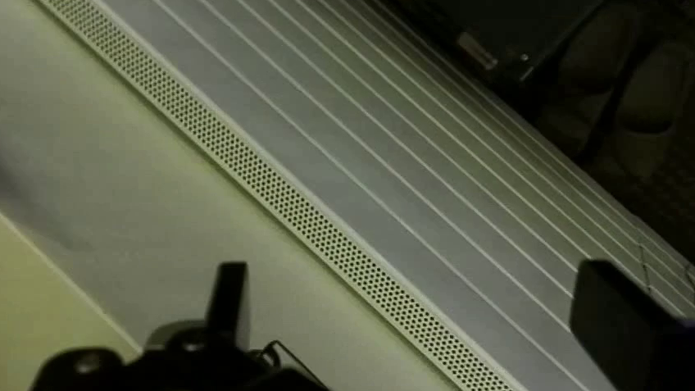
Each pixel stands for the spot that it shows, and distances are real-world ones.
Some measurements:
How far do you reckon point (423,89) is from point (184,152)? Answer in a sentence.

From point (423,89) to point (184,152) it is 18.7 inches.

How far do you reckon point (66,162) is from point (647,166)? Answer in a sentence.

From point (66,162) to point (647,166) it is 40.3 inches.

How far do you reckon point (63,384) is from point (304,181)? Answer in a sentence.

From point (63,384) to point (304,181) it is 15.5 inches.

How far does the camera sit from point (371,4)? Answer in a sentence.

Measured from the camera, point (371,4) is 41.8 inches away.

